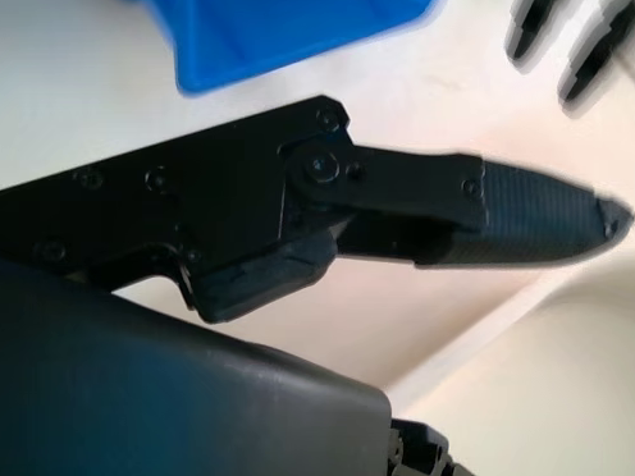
Let me know the depth of pixel <580, 413>. Answer: 71.4 cm
How far is pixel <91, 59> from me, looking through this camera? Answer: 27.5 cm
depth of pixel <608, 361> Answer: 73.2 cm
